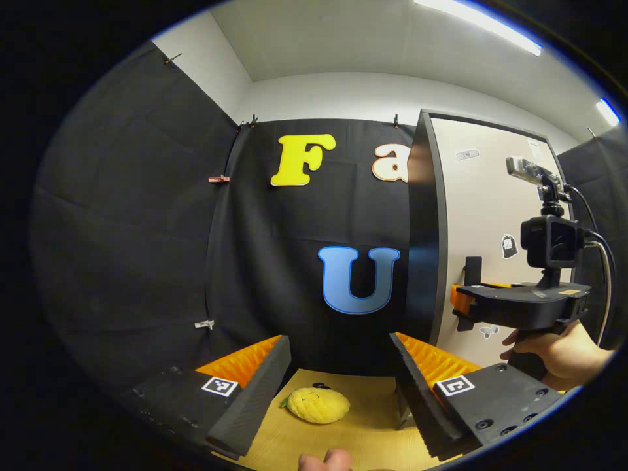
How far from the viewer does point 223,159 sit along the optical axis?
2.990ft

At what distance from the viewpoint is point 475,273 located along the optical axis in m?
0.260

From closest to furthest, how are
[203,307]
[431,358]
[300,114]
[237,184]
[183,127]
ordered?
[431,358] < [183,127] < [203,307] < [237,184] < [300,114]

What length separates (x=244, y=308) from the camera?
0.847 meters

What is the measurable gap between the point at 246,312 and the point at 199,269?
0.973ft

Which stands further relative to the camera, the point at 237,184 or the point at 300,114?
the point at 300,114

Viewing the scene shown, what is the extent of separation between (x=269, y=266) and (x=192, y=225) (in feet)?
1.254

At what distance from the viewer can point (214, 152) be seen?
841mm

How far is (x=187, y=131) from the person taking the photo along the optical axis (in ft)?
2.126

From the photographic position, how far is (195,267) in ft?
2.490

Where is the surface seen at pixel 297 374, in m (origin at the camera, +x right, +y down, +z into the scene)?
(-0.098, 0.710, 0.751)

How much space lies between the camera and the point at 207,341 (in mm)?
740

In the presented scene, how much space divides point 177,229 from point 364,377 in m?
1.044

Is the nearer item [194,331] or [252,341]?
[194,331]

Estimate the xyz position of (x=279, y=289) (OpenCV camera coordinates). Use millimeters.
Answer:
(-150, 253, 838)

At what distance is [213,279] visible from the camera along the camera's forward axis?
832mm

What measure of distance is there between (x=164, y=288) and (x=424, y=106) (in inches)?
66.04

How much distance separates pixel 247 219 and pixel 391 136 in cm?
84.5

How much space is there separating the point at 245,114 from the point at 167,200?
887 mm

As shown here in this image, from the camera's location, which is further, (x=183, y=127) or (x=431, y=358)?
(x=183, y=127)

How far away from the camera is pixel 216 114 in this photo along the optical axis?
78.9cm

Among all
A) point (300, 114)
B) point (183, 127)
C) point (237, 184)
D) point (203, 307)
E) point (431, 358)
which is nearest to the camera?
point (431, 358)

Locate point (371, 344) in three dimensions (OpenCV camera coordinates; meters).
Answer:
(0.231, 0.522, 0.746)
